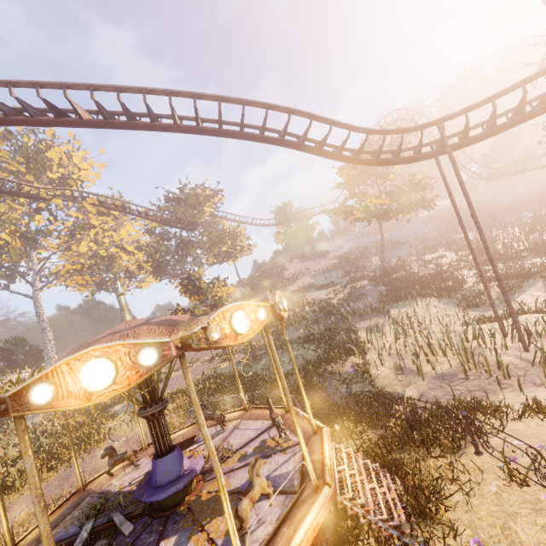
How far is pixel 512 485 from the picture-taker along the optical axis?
18.3 feet

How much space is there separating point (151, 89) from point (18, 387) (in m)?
10.9

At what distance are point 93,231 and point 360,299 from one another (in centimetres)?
3543

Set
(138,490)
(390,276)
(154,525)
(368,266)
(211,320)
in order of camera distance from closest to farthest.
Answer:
(211,320) → (154,525) → (138,490) → (390,276) → (368,266)

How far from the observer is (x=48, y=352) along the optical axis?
3334 centimetres

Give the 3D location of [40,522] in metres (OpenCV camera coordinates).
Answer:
(-2.66, 2.85, 3.12)

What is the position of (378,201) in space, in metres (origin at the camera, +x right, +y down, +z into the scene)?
(10.96, -7.41, 28.41)

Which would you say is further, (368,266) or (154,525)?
(368,266)

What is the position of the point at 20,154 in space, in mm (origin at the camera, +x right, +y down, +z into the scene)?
(-29853, -13945, 32219)

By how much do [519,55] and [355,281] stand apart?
96118 mm

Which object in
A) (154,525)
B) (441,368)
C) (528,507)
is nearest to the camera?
(528,507)

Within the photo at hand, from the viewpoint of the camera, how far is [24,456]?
317cm

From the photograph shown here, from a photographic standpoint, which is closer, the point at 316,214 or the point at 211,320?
the point at 211,320

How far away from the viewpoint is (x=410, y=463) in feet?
22.5

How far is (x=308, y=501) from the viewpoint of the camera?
4.98 meters

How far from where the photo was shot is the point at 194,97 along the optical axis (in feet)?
34.1

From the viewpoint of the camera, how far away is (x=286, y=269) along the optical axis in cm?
5322

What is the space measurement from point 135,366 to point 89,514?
6.34m

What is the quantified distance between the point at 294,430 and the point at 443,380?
20.7 ft

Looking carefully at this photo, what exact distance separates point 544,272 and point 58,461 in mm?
28115

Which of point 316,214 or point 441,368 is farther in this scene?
point 316,214

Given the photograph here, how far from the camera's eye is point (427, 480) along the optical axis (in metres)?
6.11

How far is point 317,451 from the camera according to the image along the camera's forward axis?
634 cm
